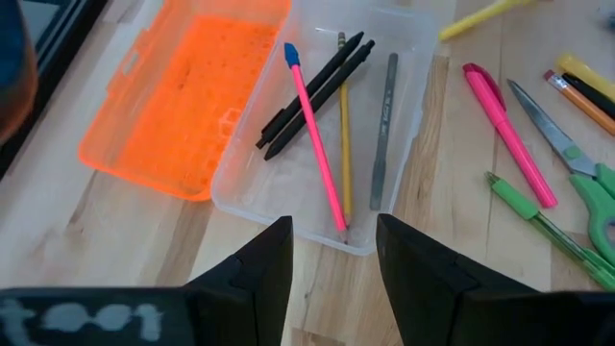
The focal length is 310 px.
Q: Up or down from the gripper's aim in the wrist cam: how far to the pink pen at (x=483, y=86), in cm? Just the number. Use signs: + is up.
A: 3.8
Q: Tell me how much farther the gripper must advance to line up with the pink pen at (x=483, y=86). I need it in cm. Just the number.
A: 18.1
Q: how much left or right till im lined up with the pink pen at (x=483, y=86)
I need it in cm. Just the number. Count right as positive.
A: 13.9
